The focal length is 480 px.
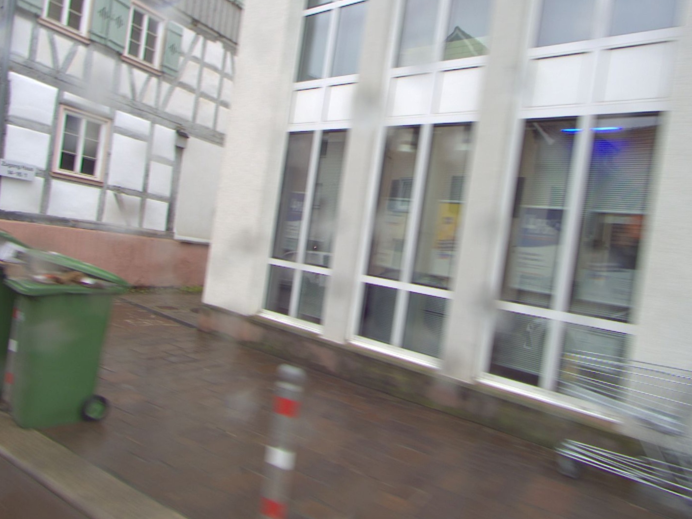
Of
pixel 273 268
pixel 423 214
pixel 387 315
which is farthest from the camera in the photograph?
pixel 273 268

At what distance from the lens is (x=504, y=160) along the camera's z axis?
4.96 m

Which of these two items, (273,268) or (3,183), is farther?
(3,183)

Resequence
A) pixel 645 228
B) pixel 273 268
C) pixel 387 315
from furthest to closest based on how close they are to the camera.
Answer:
pixel 273 268 → pixel 387 315 → pixel 645 228

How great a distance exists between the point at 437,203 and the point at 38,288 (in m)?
4.24

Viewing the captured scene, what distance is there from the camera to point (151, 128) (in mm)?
11680

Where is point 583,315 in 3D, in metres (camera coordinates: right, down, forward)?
(2.23, 0.51, 4.48)

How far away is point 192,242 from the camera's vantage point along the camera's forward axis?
1289 cm

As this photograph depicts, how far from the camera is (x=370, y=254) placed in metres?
6.11

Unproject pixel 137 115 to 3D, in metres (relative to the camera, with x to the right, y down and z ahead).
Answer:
(-4.79, -3.18, 11.37)

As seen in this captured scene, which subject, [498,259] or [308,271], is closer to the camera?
[498,259]

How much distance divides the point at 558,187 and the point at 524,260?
2.65 ft

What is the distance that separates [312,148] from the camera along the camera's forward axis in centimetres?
748

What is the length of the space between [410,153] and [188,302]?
270 inches

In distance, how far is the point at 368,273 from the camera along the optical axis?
6.12 meters

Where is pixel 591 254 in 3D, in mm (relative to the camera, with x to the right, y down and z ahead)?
(2401, -47, 4671)

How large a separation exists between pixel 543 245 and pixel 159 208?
32.0ft

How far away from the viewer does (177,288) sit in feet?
40.8

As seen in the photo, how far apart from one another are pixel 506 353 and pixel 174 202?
9.65 metres

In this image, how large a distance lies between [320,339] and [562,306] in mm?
2955

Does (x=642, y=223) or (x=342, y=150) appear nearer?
(x=642, y=223)

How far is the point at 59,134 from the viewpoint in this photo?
10080mm

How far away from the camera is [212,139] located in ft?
42.9
